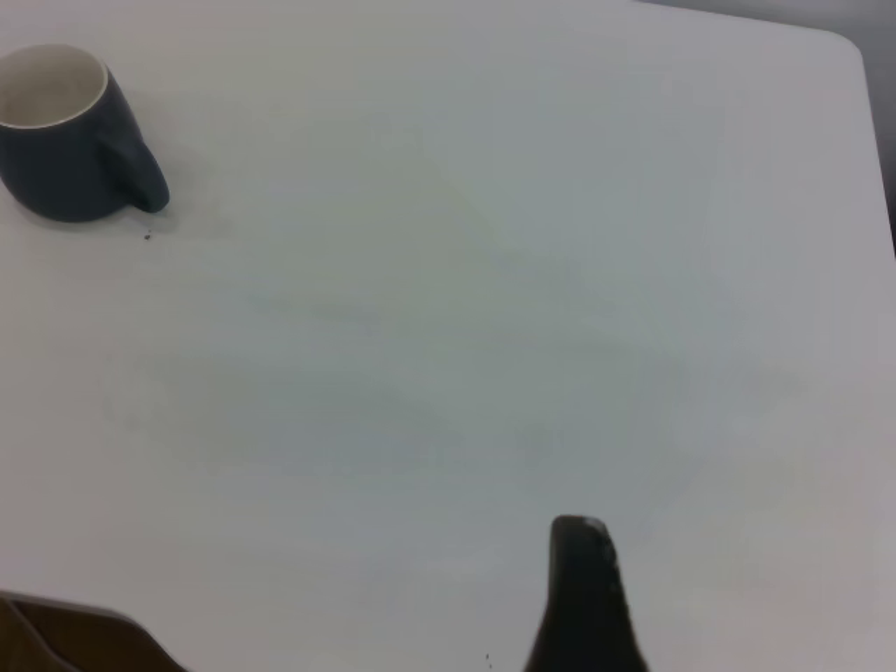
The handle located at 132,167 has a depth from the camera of 55 cm.
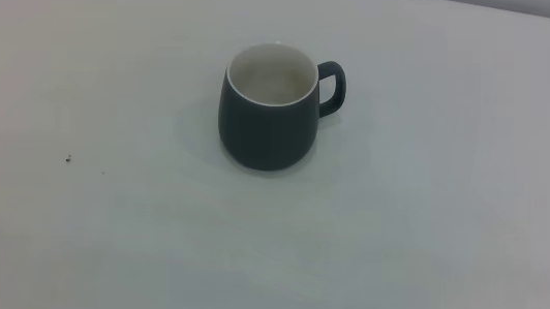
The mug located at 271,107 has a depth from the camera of 52 cm.
